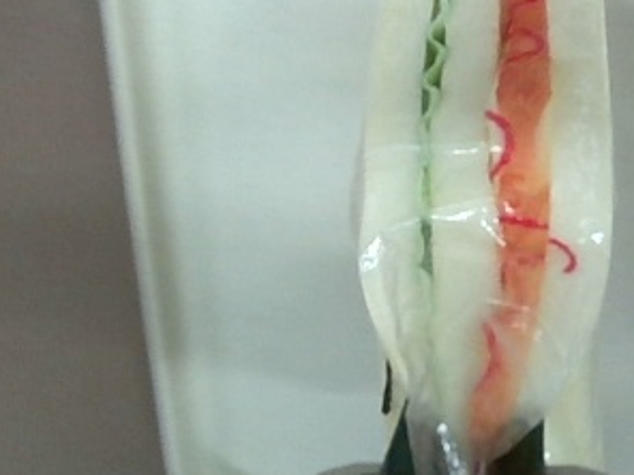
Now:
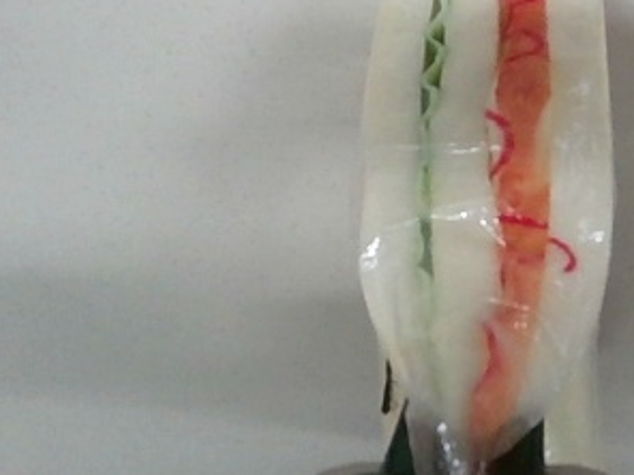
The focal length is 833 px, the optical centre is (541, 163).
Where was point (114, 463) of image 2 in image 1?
[327, 384]
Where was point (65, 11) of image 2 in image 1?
out of view
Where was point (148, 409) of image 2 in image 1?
[362, 338]
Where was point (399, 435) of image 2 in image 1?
on the gripper
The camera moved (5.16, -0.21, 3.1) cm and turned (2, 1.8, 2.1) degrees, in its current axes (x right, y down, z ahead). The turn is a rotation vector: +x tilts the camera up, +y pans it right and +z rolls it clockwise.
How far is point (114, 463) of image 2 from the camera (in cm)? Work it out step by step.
In image 1: (327, 384)
Lens distortion: small
Without the rotation = (327, 384) rotated by (-2, -1.8, -2.1) degrees = (306, 426)
Parallax in x = 306 - 114 = 192 px
Pixels from centre = 306 - 541 = -235 px
Depth = (focal length · move right - pixels from centre · move ahead) / parallax = (833 · 5.16 - (-235) · 3.1) / 192 = (4298.28 - (-728.5)) / 192 = 5026.78 / 192 = 26.2 cm
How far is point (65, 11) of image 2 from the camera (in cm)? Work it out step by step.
In image 1: out of view, so can't triangulate
Depth by eye ≈ 21.5 cm
